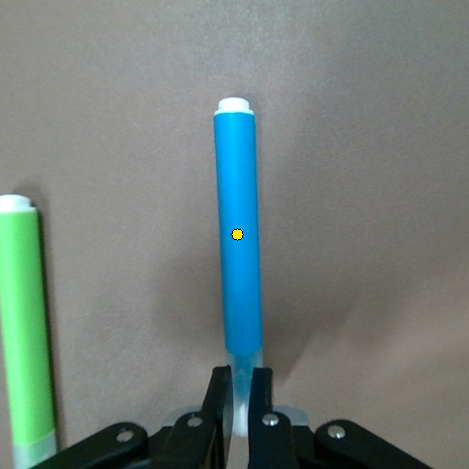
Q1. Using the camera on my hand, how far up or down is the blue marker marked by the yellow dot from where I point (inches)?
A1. Up: 2.6in

